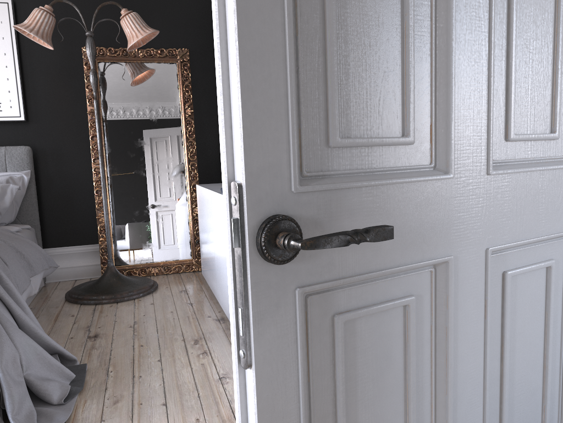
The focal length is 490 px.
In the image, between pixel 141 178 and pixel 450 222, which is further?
pixel 141 178

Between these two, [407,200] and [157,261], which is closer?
[407,200]

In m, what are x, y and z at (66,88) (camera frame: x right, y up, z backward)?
(-2.02, 1.24, -4.56)

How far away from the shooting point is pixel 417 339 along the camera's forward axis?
39.0 inches

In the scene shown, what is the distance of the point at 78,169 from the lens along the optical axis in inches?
184

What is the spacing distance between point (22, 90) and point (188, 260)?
2.17 m

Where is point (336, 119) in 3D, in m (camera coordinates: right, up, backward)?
(0.09, 0.17, -0.82)

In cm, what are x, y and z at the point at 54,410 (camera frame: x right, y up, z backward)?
(-102, -85, -219)

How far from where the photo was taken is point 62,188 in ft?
15.3

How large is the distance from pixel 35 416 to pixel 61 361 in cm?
64

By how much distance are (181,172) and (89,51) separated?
137 cm

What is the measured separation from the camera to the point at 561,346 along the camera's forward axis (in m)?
1.28

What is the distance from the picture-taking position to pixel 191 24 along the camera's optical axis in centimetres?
481

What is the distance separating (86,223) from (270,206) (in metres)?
4.42

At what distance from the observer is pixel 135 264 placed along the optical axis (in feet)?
15.5

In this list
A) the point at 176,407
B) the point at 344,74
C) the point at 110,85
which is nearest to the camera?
the point at 344,74

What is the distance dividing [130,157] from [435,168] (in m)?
4.14

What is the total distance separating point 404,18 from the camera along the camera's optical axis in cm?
89

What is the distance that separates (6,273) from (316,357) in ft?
9.14

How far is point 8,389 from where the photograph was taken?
2077 mm

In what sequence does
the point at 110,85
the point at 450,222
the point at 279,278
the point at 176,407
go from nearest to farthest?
the point at 279,278 < the point at 450,222 < the point at 176,407 < the point at 110,85

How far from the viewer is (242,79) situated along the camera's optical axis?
2.34 feet

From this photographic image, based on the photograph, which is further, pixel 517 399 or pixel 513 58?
pixel 517 399
